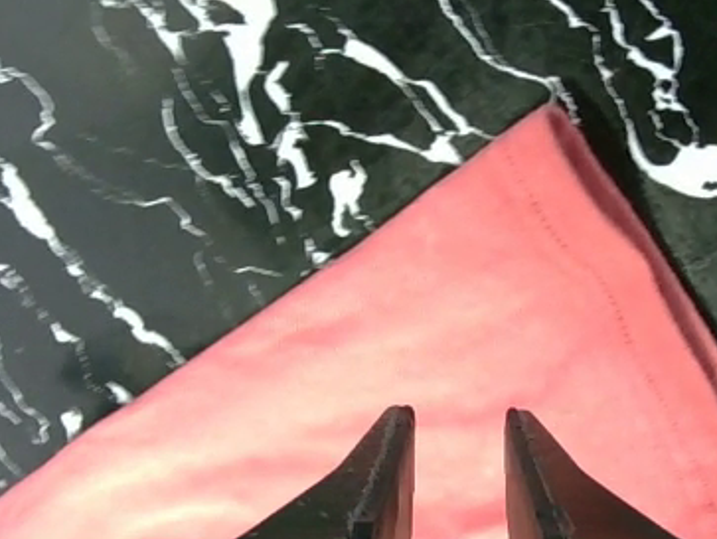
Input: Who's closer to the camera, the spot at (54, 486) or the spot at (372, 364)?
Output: spot at (372, 364)
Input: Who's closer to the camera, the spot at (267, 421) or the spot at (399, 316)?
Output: spot at (399, 316)
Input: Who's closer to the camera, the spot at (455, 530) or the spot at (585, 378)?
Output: spot at (585, 378)
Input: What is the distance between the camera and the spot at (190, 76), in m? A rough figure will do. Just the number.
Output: 0.24
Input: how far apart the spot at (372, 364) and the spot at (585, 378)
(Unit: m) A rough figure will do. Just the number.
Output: 0.07
